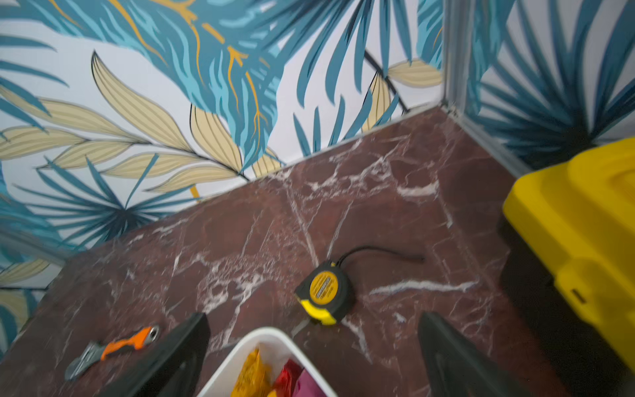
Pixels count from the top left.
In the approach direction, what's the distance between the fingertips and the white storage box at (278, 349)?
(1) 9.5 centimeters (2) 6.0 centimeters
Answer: (1) 9.5 centimeters
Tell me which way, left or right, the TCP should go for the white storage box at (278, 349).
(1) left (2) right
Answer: (1) left
